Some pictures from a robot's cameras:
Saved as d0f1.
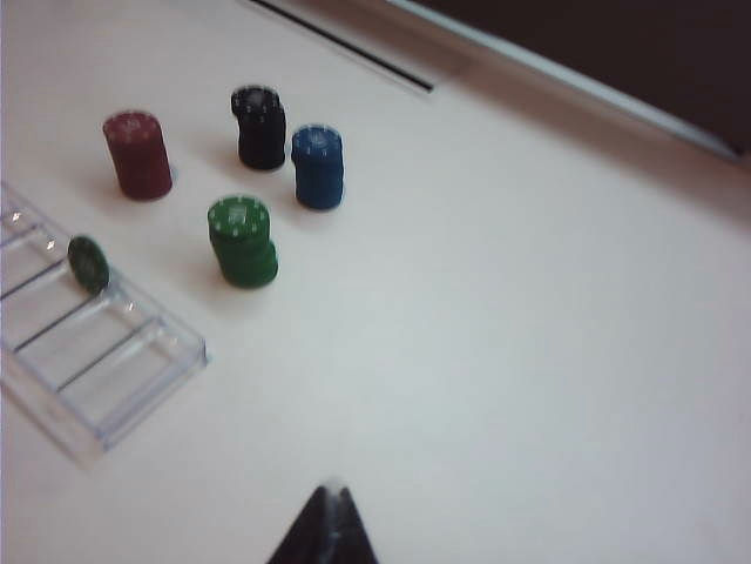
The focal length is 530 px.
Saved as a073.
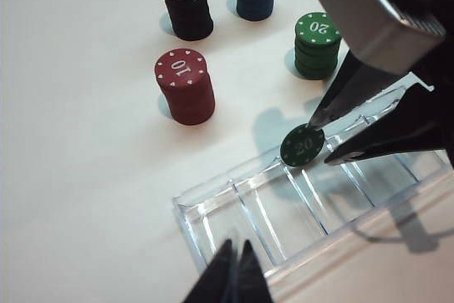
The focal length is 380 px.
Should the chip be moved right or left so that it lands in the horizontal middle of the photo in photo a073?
Left
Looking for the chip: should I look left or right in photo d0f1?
Left
